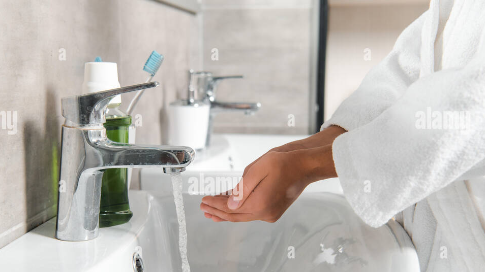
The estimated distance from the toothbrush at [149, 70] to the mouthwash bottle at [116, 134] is 9 cm.
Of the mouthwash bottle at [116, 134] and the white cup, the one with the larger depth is the white cup.
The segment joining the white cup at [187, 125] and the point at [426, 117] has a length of 69 cm.
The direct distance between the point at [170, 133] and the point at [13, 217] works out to 58 cm.
